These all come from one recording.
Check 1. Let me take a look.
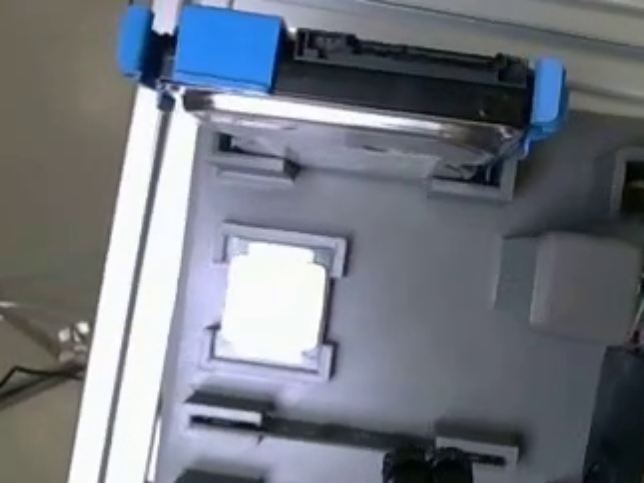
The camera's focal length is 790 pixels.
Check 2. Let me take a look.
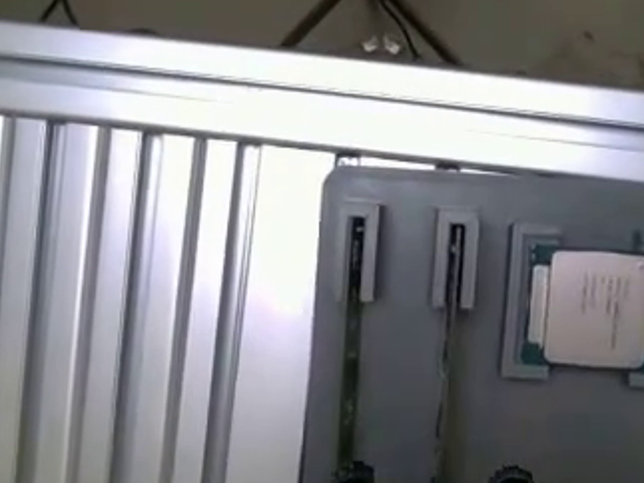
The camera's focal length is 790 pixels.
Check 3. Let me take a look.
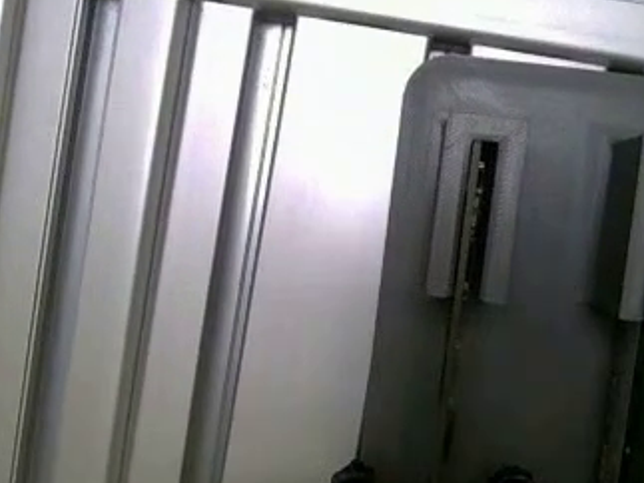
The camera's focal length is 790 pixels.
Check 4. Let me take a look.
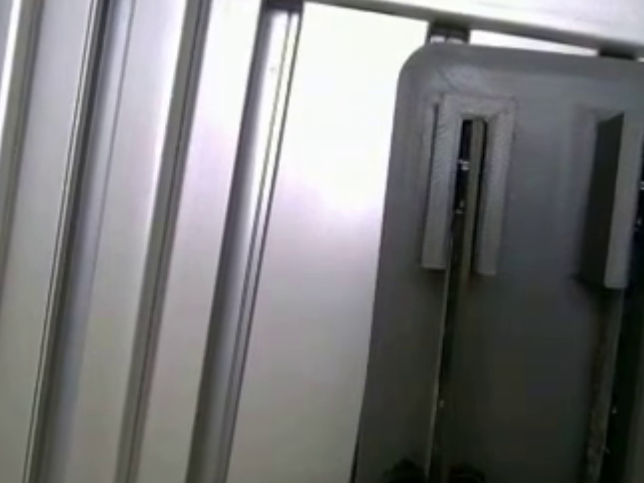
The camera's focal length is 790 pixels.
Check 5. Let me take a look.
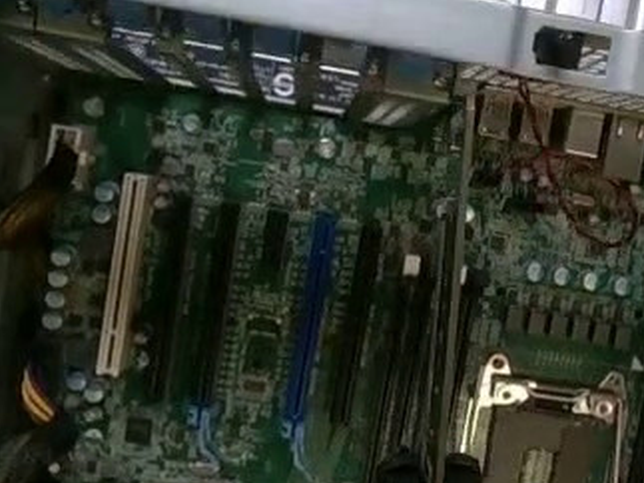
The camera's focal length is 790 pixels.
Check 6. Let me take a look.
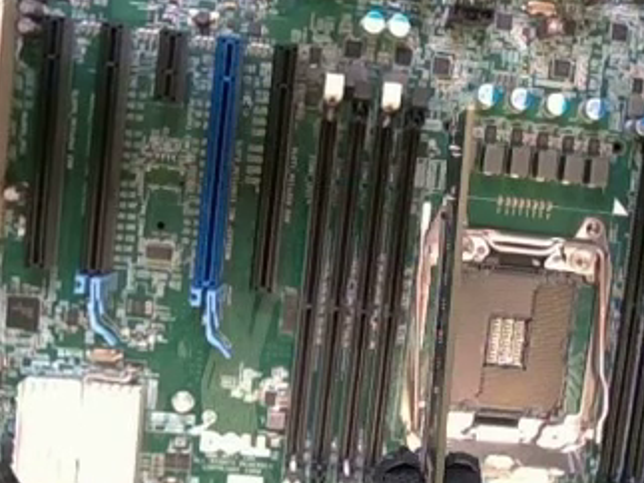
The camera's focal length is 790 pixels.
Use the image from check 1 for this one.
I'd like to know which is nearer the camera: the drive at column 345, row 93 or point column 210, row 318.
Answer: the drive at column 345, row 93
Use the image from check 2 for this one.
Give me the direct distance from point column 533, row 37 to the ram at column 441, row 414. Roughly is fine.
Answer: 96 cm
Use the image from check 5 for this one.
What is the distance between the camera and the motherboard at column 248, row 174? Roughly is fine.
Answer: 35 cm
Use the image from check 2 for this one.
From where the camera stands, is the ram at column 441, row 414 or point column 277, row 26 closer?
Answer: the ram at column 441, row 414
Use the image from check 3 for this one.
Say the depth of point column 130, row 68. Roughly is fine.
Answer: 18 cm
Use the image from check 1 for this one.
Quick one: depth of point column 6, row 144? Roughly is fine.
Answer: 128 cm
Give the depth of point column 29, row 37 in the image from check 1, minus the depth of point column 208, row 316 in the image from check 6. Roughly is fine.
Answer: 100 cm
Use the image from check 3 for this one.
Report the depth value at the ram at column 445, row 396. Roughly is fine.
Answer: 16 cm
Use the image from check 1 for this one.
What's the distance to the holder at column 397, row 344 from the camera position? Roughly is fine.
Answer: 35 cm
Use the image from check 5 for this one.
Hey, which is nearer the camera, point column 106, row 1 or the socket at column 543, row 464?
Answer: point column 106, row 1
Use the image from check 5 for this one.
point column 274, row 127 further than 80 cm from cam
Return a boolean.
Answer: false
